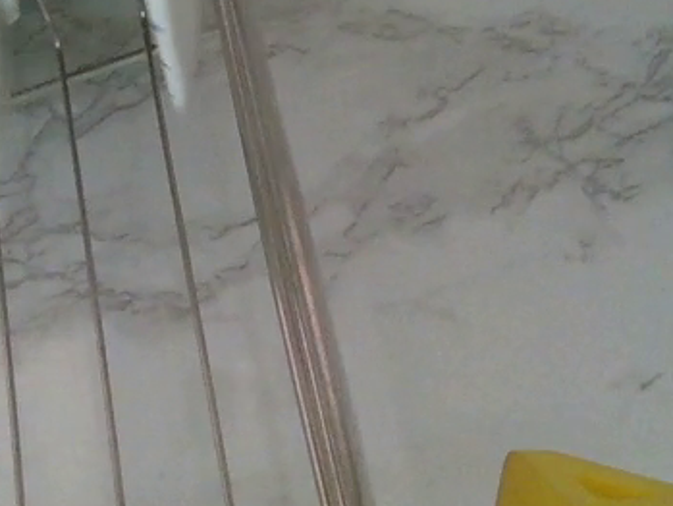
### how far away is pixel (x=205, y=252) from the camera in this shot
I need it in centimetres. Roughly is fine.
24 centimetres

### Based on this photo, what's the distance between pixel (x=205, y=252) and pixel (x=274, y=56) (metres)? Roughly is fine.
0.07 metres

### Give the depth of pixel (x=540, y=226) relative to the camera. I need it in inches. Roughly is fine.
9 inches

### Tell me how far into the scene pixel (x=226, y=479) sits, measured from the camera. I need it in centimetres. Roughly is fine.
22 centimetres

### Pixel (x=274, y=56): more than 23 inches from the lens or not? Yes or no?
no

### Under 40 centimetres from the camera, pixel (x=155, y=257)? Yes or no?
yes

